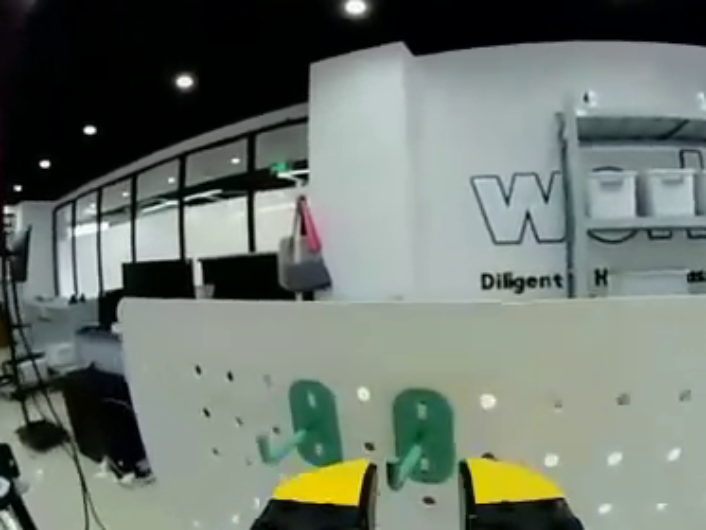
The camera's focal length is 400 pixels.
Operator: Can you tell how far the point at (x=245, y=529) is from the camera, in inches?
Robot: 8.3
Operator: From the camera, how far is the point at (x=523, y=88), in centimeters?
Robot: 230.2
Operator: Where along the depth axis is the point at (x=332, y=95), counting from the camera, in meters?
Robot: 2.593
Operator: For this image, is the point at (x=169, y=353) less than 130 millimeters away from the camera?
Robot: No
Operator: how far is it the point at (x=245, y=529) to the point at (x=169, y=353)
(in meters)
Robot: 0.121
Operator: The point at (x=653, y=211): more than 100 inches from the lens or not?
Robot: No
